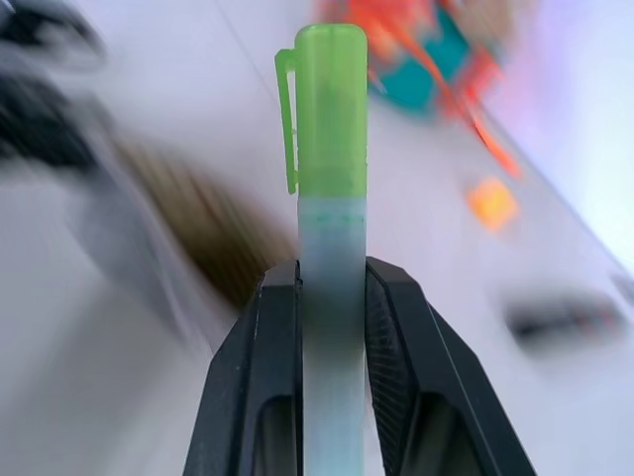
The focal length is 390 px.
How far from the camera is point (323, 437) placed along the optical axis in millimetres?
98

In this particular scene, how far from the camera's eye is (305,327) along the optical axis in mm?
91

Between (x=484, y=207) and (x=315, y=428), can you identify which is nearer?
(x=315, y=428)

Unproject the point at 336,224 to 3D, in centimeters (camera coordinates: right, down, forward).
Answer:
(0.6, -0.3, 8.8)

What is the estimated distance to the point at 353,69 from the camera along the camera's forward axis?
0.086 m

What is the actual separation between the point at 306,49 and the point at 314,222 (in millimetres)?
38

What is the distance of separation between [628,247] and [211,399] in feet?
2.395

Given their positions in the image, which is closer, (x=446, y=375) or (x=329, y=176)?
(x=446, y=375)

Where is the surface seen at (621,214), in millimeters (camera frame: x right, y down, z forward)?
(479, -35, 596)

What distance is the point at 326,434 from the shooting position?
3.83 inches

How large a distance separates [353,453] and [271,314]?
5.4cm

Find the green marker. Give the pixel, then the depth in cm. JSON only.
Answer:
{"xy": [331, 148], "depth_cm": 8.7}

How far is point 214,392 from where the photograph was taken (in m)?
0.061

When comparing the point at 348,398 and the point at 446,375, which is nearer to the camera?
the point at 446,375

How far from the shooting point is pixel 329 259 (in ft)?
0.292

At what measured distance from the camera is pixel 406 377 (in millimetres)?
63

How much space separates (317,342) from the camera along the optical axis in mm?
92
